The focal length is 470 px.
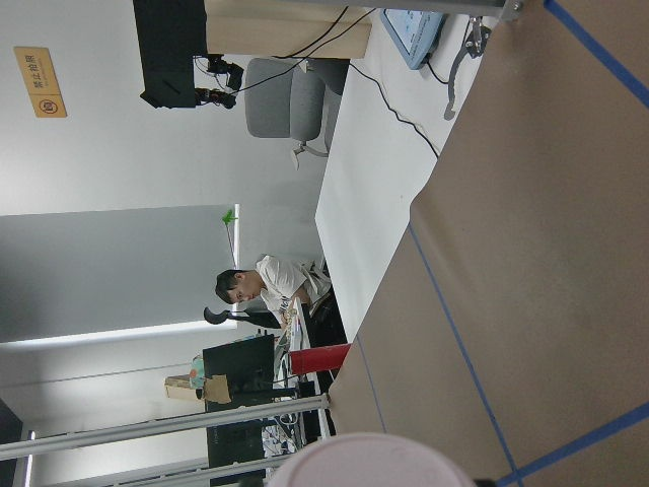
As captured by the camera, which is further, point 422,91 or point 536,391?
point 422,91

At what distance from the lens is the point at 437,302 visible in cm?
72.1

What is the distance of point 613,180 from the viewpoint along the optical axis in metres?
0.40

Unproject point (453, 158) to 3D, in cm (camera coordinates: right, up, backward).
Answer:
(17.6, 11.5, -64.6)

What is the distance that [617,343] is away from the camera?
41.2 centimetres

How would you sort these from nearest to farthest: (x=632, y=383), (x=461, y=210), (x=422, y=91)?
(x=632, y=383)
(x=461, y=210)
(x=422, y=91)

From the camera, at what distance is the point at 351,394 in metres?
1.19

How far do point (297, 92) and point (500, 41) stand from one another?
2152 mm

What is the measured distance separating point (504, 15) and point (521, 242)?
0.796ft

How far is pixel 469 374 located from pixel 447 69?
1.728 feet

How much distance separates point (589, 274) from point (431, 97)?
0.56 m

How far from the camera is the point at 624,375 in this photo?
0.41m

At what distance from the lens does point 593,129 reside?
0.42 meters

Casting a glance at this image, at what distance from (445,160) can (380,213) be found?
1.696 feet

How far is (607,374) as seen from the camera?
0.42 m

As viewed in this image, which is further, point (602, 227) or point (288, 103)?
point (288, 103)

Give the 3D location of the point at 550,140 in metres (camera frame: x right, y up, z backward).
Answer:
(0.225, 0.102, -0.471)

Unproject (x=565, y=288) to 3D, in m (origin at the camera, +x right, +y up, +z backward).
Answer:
(0.238, -0.046, -0.466)

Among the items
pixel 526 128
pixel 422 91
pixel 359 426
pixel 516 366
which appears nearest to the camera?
pixel 526 128

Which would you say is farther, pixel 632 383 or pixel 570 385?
pixel 570 385

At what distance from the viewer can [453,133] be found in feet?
2.10

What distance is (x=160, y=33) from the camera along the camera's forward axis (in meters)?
1.05

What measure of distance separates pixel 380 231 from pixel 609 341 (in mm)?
788
